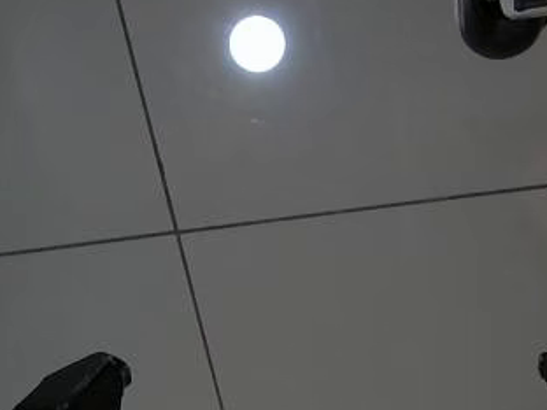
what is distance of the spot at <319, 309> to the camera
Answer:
69.7 cm.
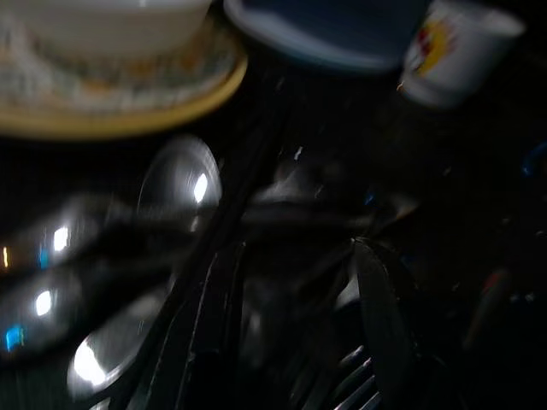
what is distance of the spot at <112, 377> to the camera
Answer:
12.5 cm.
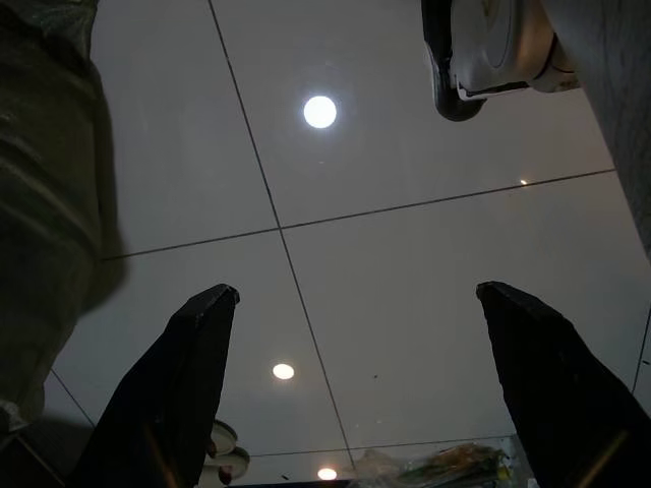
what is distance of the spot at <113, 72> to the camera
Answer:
57.8 cm.
